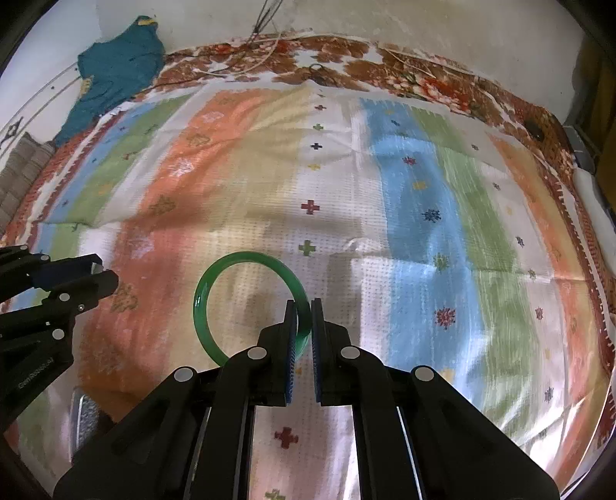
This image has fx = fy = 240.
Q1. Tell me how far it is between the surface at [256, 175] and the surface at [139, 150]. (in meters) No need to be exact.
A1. 0.25

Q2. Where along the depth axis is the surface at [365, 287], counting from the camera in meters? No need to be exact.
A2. 0.21

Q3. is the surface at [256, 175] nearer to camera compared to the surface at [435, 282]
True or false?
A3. false

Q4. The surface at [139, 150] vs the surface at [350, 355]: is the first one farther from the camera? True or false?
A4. true

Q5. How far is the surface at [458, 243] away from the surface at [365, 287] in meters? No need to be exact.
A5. 0.13

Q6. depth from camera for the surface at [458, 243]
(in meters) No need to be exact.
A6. 0.23

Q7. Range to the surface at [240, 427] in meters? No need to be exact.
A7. 0.05

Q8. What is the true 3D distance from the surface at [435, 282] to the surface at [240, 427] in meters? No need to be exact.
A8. 0.22

